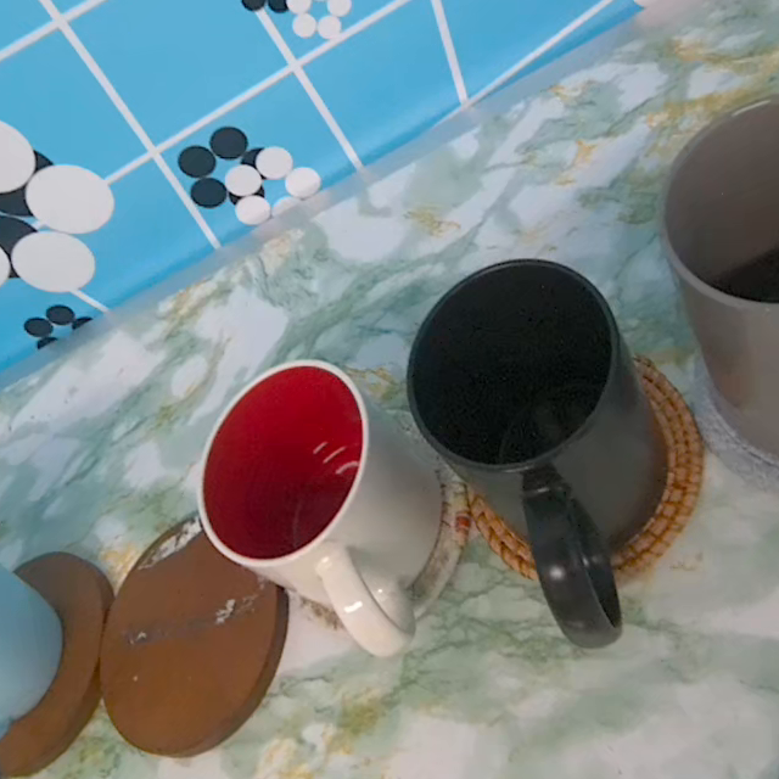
the red-lined white mug major axis length: 10.9 cm.
the brown disc at (x=196, y=627)–the rattan coaster at (x=683, y=444) distance: 24.9 cm.
farther object (the rattan coaster at (x=683, y=444) | the brown disc at (x=196, y=627)): The brown disc.
